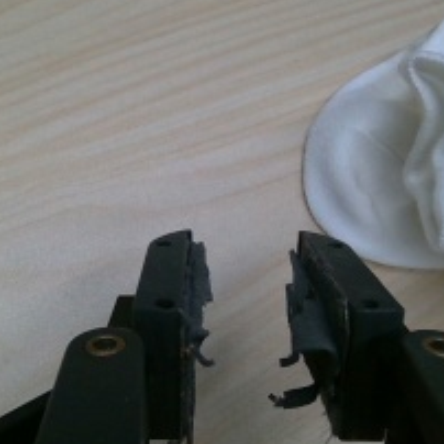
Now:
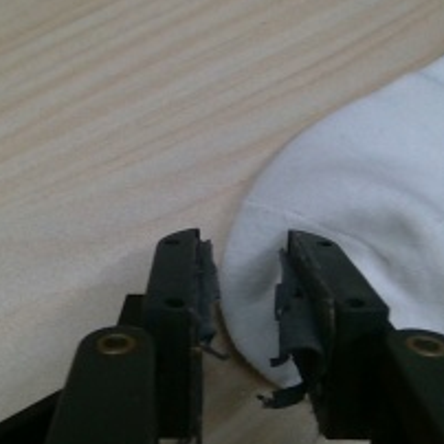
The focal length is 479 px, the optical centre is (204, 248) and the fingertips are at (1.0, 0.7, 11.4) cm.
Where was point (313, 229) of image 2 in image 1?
[324, 230]
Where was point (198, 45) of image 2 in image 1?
[238, 72]
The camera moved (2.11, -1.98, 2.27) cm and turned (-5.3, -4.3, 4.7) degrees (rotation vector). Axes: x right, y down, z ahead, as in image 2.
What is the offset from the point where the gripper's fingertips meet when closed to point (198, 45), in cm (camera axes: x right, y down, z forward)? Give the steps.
In image 1: (238, 72)
Lens distortion: small
With the camera's turn undone = (238, 72) rotated by (5.3, 4.3, -4.7) degrees = (259, 14)
Shift in x = 259 - 198 = 61 px
Pixels from centre = 259 - 204 = 55 px
Depth = (focal length * move right - pixels from centre * move ahead) / shift = (479 * 2.11 - 55 * 2.27) / 61 = (1010.69 - 124.85) / 61 = 885.84 / 61 = 14.5 cm
Right of the camera = (x - centre x) * depth / focal length = (198 - 204) * 14.5 / 479 = -0.2 cm
Down from the camera = (y - centre y) * depth / focal length = (45 - 248) * 14.5 / 479 = -6.1 cm
From the fingertips = (right, down, depth) - fingertips = (-0.2, -6.1, 14.5) - (1.0, 0.7, 11.4) = (-1.2, -6.8, 3.1) cm
If I closed now, would that point be between the fingertips? no
